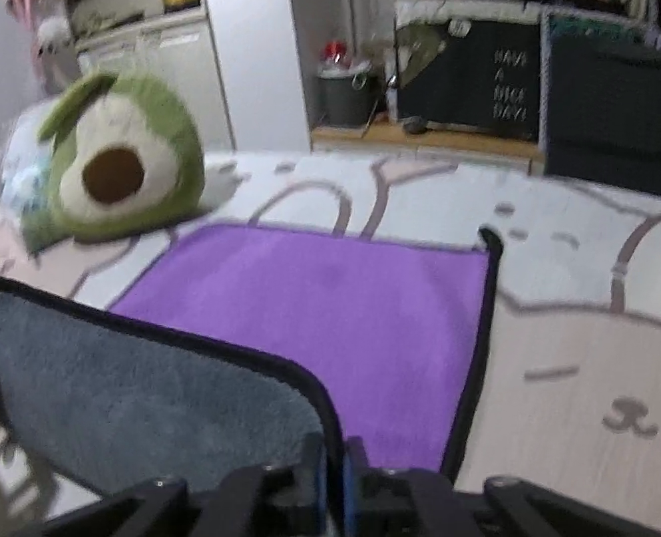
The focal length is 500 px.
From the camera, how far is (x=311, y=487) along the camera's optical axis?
0.093m

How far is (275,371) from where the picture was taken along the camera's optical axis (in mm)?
154

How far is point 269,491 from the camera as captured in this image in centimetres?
9.0

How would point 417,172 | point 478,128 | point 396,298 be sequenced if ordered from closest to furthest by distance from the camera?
point 396,298
point 417,172
point 478,128

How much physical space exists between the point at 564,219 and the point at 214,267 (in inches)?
12.58

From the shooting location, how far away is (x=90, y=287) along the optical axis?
42.6 cm

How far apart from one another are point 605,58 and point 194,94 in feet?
6.676

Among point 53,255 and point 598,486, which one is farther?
point 53,255

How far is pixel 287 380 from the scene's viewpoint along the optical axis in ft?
0.496

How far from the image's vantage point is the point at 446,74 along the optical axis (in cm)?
193.5

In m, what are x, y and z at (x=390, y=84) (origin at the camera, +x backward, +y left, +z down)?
(-2.149, -0.267, -0.845)

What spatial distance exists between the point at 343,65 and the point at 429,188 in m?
1.837

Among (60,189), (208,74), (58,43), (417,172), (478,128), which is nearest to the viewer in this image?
(60,189)

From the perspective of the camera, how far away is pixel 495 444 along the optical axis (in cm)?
24.2

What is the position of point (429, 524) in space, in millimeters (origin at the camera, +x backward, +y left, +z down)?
(-69, -16, 40)

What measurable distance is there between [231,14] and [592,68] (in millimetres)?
1683

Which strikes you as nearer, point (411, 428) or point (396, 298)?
point (411, 428)

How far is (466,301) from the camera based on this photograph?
0.338 meters

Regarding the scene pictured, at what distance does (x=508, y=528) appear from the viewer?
0.069 metres

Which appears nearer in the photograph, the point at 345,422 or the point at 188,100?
the point at 345,422

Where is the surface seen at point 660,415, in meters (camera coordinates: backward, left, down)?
(-0.237, -0.196, 0.081)

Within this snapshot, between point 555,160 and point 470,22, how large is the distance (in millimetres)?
1030

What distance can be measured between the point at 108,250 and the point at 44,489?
0.936 feet
